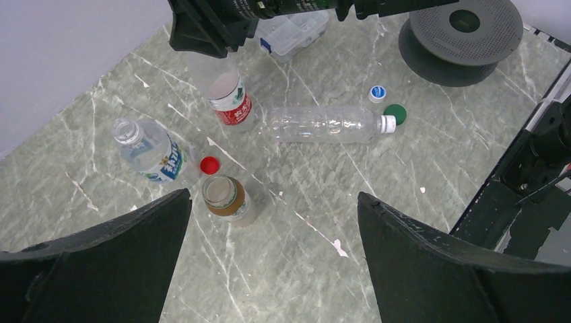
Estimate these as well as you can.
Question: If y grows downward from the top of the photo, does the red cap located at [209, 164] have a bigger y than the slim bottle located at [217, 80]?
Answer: yes

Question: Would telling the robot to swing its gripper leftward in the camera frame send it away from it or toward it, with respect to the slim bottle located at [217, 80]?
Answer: toward it

